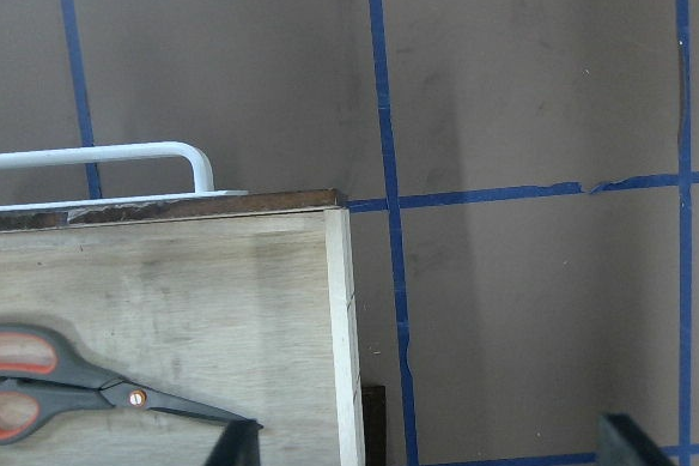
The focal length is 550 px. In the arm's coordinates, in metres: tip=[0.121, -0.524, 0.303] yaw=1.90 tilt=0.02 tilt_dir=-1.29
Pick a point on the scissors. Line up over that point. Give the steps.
Scissors: pixel (47, 380)
Spot straight below the gripper: (407, 260)
Offset right in the picture ≈ -0.230 m
Offset up in the picture ≈ -0.055 m
Picture right, in the arm's axes = (cos(yaw), sin(yaw)) = (cos(1.90), sin(1.90)) = (-0.323, 0.946)
Picture up, in the arm's axes = (-sin(yaw), cos(yaw)) = (-0.946, -0.323)
Move = offset right * picture right + offset up * picture up = -0.230 * (-0.323, 0.946) + (-0.055) * (-0.946, -0.323) = (0.126, -0.200) m
Goal = tip + move = (0.121, -0.524) + (0.126, -0.200) = (0.247, -0.724) m
Distance to move = sqrt(0.126^2 + (-0.200)^2) = 0.236 m
Lined up before moving (within 0.02 m)? 0.236 >= 0.02, so no
